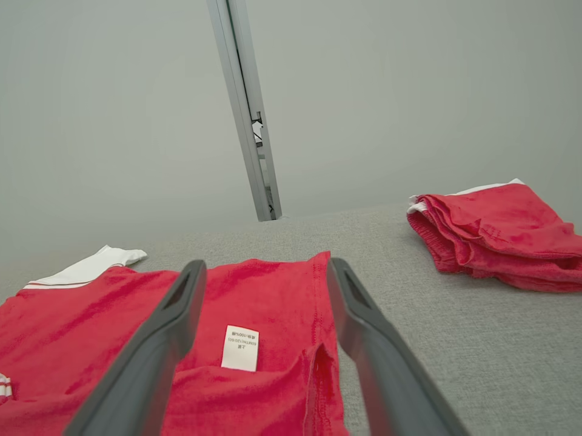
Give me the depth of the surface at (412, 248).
0.337m
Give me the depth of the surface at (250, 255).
0.368m
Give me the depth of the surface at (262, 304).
0.273m
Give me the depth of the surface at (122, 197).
0.674m
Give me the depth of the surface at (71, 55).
0.530m
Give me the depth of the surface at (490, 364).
0.209m
